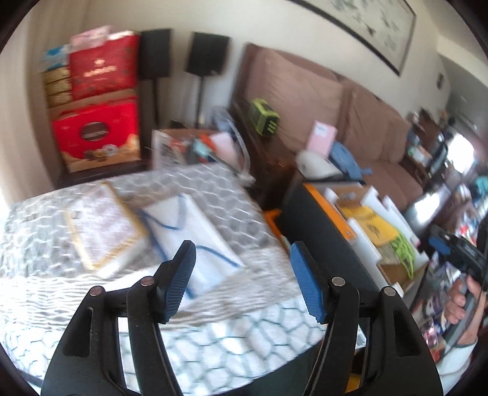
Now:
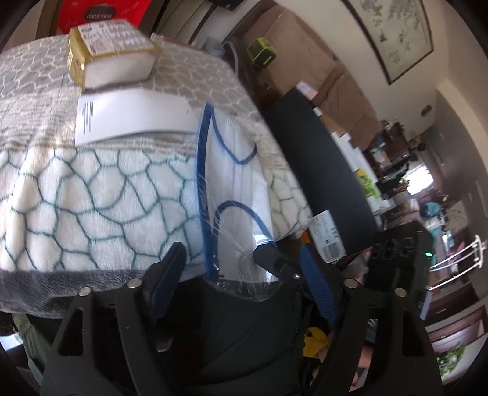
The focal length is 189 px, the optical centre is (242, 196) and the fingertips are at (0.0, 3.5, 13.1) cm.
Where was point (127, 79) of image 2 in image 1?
[132, 259]
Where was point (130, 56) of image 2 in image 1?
[122, 252]
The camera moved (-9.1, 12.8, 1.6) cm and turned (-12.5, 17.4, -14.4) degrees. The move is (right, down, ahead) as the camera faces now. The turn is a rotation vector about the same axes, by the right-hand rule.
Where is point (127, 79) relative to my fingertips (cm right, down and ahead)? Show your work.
Same point in image 1: (132, 259)
Lens distortion: too large to triangulate
Depth by eye ≈ 14.9 cm
Right of the camera ≈ -12.7 cm
Down from the camera ≈ -13.0 cm
From the fingertips = (right, down, depth) - fingertips = (-12.7, -13.0, 14.9) - (0.0, 3.5, 13.1) = (-12.7, -16.5, 1.8) cm
Would the fingertips close on that exact spot? no
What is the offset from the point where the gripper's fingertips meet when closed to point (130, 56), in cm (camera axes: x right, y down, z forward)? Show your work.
Same point in image 1: (122, 252)
Lens distortion: large, but it mostly cancels out here
With the camera's turn undone = (122, 252) rotated by (12.5, -17.4, 14.4) degrees = (15, 171)
Parallax in x = 15 - 130 = -115 px
Pixels from centre = 15 - 242 = -227 px
Depth = (focal length × move right - pixels from centre × move ahead) / parallax = (189 × (-9.1) - (-227) × 1.6) / (-115) = (-1719.9 - (-363.2)) / (-115) = -1356.7 / (-115) = 11.8 cm
Right of the camera ≈ -10.7 cm
Down from the camera ≈ -13.4 cm
From the fingertips = (right, down, depth) - fingertips = (-10.7, -13.4, 11.8) - (0.0, 3.5, 13.1) = (-10.7, -16.9, -1.3) cm
Would the fingertips close on that exact spot? no
